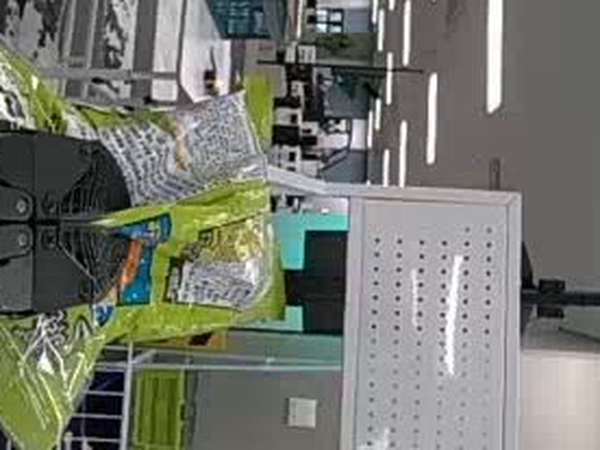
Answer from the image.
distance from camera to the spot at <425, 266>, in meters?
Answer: ~0.54 m
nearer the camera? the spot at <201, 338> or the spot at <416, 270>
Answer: the spot at <416, 270>
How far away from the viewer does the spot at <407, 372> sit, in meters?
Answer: ~0.53 m
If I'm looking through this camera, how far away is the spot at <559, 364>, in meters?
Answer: ~2.13 m
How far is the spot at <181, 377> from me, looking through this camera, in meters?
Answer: ~1.87 m
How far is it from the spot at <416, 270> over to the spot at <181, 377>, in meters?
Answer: ~1.56 m
